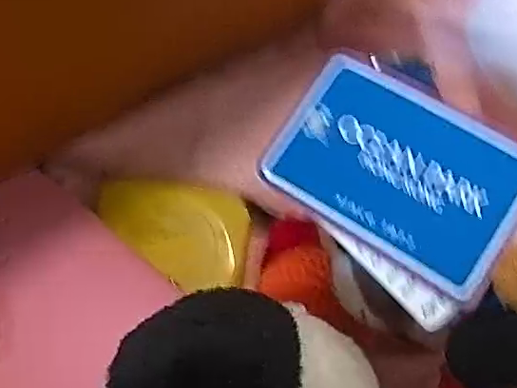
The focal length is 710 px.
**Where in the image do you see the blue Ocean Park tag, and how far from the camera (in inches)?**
(401, 172), 6.3 inches

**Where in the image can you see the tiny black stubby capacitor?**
tiny black stubby capacitor not visible

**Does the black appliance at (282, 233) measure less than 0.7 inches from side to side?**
not in frame

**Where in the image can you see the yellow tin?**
(178, 224)

